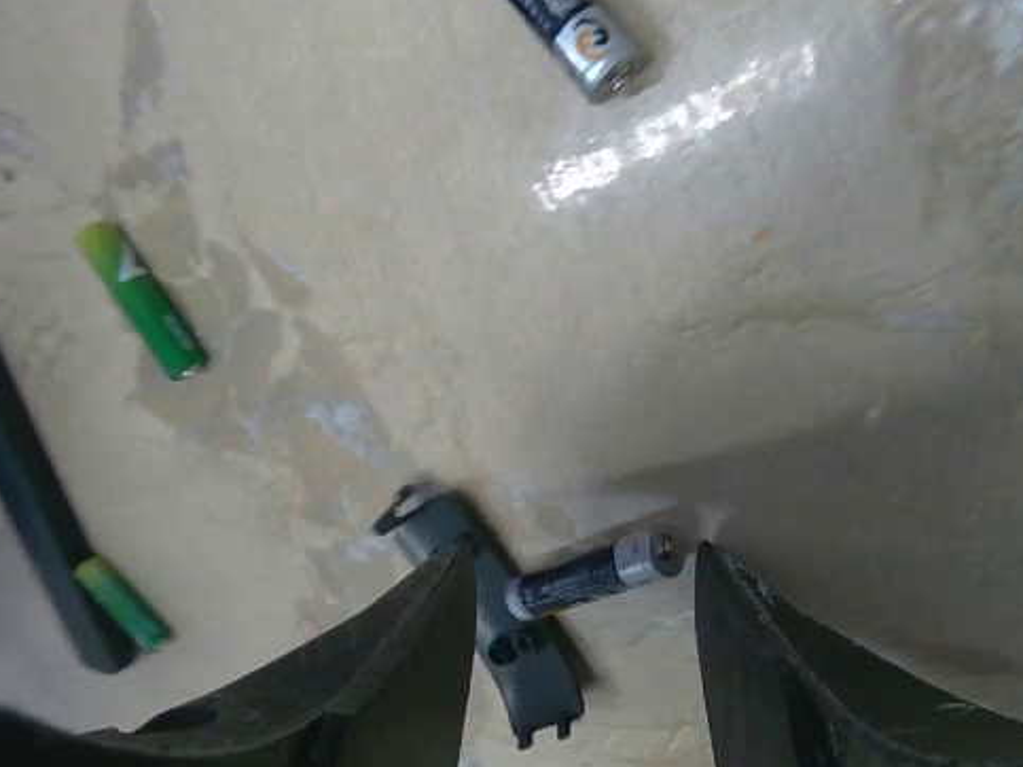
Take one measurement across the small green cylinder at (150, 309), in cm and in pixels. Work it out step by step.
True size ≈ 4.4 cm
Edges: (92, 225), (193, 372)
Size in the image = sqrt((193 - 92)^2 + (372 - 225)^2) = 178 px
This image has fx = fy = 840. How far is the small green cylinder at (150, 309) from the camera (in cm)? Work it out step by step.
Distance from the camera = focal length * true size / size in the image = 840 * 4.4 / 178 = 20.8 cm
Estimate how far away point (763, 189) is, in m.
0.117
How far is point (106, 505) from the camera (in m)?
0.292
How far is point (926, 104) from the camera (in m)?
0.101
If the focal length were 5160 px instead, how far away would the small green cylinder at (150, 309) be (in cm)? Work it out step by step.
Distance from the camera = focal length * true size / size in the image = 5160 * 4.4 / 178 = 127.6 cm
